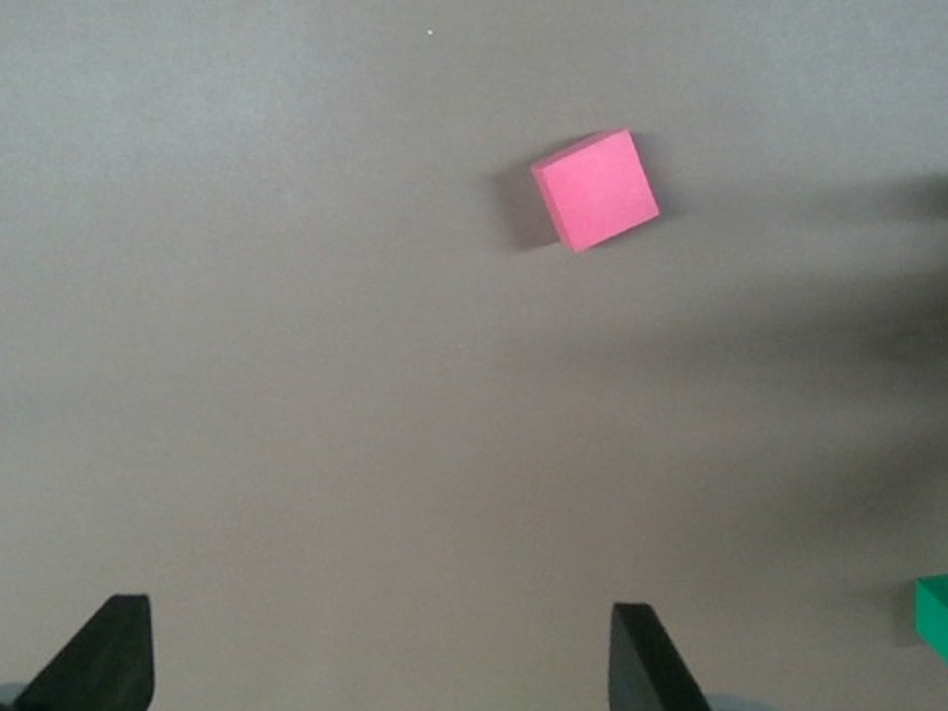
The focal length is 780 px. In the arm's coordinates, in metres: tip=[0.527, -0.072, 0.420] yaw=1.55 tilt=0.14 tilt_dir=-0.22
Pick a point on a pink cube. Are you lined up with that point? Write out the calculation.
Pink cube: at (594, 190)
Spot straight below the gripper: (432, 306)
Error right in the picture ≈ 0.106 m
Error up in the picture ≈ 0.085 m
Picture right, in the arm's axes = (cos(yaw), sin(yaw)) = (cos(1.55), sin(1.55)) = (0.021, 1.000)
Picture up, in the arm's axes = (-sin(yaw), cos(yaw)) = (-1.000, 0.021)
Move = error right × picture right + error up × picture up = 0.106 × (0.021, 1.000) + 0.085 × (-1.000, 0.021) = (-0.083, 0.108) m
Target = tip + move = (0.527, -0.072) + (-0.083, 0.108) = (0.444, 0.036) m
Length of the move = √((-0.083)² + 0.108²) = 0.136 m
Lined up (within 0.02 m)? 0.136 ≥ 0.02, so no
